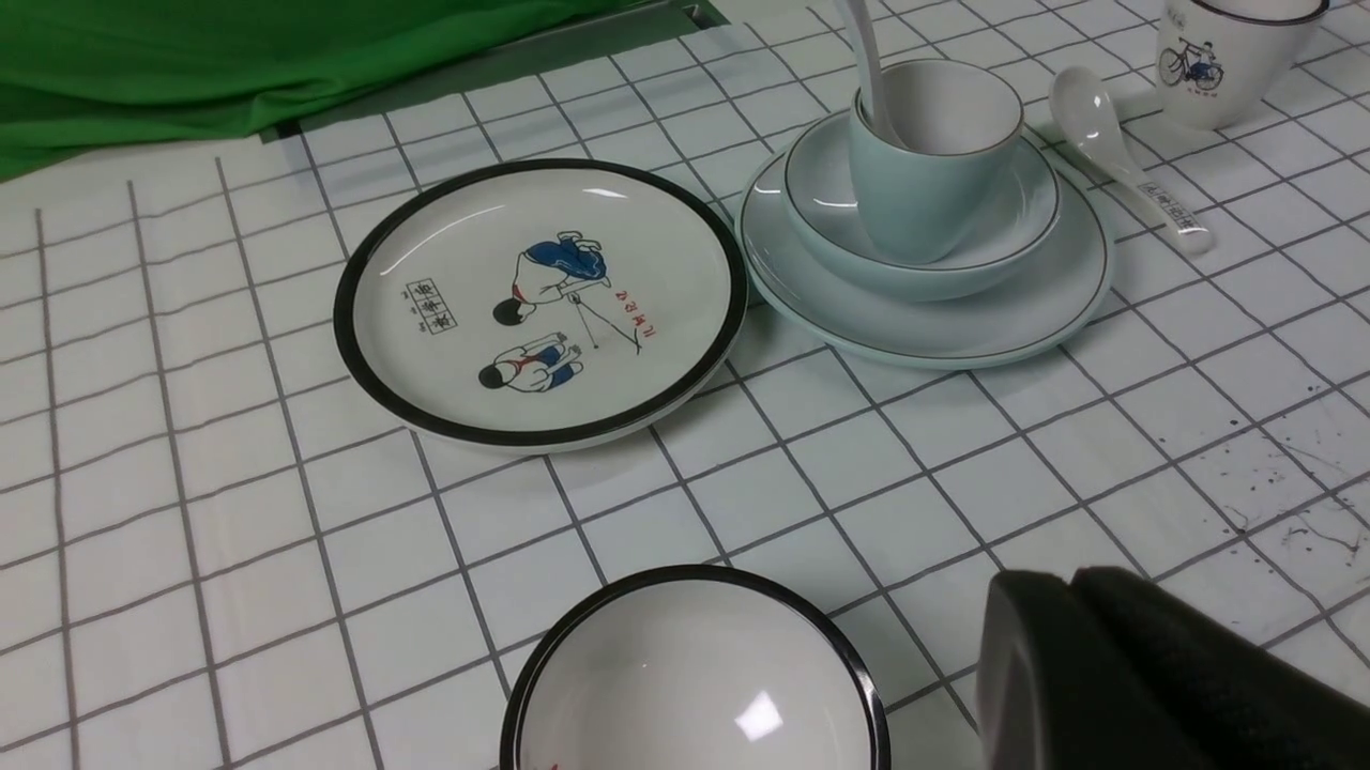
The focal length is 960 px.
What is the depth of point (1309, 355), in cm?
44.8
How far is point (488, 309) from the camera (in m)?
0.462
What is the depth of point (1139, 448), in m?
0.414
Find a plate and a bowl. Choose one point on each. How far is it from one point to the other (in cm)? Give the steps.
Plate: pixel (539, 306), depth ~ 46.3 cm
Bowl: pixel (697, 672), depth ~ 32.8 cm
Difference in the image plane ~ 15.6 cm
Depth difference = 46.3 - 32.8 = 13.5 cm
Distance = sqrt(difference in the image plane**2 + depth difference**2) = sqrt(15.6**2 + 13.5**2) = 20.6 cm
